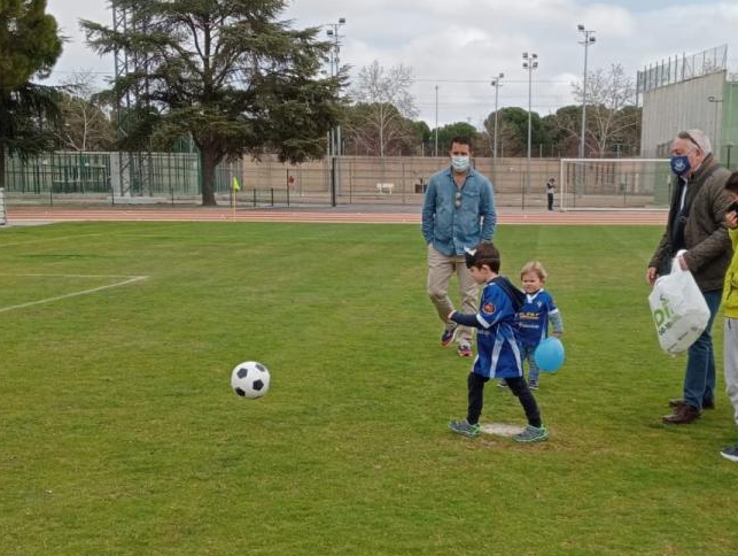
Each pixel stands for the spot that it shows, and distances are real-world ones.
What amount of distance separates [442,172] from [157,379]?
3.50 meters

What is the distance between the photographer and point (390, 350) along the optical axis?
9634mm

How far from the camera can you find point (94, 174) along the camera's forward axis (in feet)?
182

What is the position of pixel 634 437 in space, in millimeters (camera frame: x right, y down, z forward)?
(1809, 1082, 6473)

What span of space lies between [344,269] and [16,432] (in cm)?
1101

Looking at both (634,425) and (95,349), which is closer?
(634,425)

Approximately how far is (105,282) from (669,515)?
39.6 feet

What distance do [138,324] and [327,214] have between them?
3228cm

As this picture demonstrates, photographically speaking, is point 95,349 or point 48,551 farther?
point 95,349

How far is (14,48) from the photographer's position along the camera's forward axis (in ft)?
136

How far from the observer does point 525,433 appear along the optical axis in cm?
645

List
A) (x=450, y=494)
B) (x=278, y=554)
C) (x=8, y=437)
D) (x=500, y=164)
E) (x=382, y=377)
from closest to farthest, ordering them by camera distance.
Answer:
1. (x=278, y=554)
2. (x=450, y=494)
3. (x=8, y=437)
4. (x=382, y=377)
5. (x=500, y=164)

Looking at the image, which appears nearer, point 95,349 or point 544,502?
point 544,502

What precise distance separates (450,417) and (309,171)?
200ft

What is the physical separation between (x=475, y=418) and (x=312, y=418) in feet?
4.00

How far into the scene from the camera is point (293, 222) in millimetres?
34803

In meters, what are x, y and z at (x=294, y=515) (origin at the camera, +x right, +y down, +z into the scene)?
(-0.39, 1.23, 5.03)

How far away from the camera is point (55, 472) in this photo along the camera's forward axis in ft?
19.2

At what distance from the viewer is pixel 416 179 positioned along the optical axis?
6229 cm

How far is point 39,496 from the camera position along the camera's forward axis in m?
5.42

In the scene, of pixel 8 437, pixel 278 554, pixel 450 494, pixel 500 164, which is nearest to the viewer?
pixel 278 554

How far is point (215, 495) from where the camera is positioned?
212 inches

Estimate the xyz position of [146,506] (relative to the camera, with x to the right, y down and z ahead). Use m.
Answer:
(-1.18, 1.21, 5.21)
